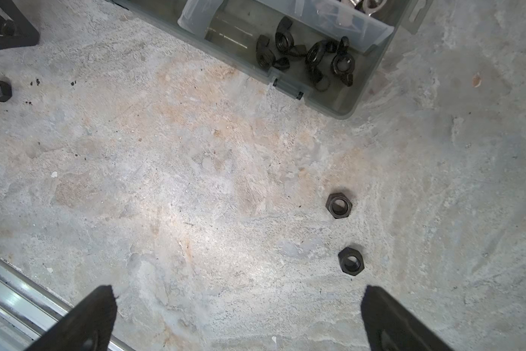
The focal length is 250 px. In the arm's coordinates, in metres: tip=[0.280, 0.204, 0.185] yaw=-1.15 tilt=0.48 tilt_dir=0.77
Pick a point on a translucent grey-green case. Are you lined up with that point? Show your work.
Translucent grey-green case: pixel (350, 109)
Spot straight below the gripper: (262, 204)
Offset right in the picture: about 0.072 m
Offset up in the picture: about 0.083 m
Picture right, in the arm's axes = (cos(yaw), sin(yaw)) = (cos(-1.15), sin(-1.15)) = (0.408, -0.913)
Picture up, in the arm's axes = (-sin(yaw), cos(yaw)) = (0.913, 0.408)
Move = offset right * picture right + offset up * picture up = 0.072 * (0.408, -0.913) + 0.083 * (0.913, 0.408) = (0.105, -0.032) m
Goal = tip + move = (0.280, 0.204) + (0.105, -0.032) = (0.385, 0.172) m
Distance to move = sqrt(0.105^2 + (-0.032)^2) = 0.110 m
Lined up (within 0.02 m)? 0.110 >= 0.02, so no
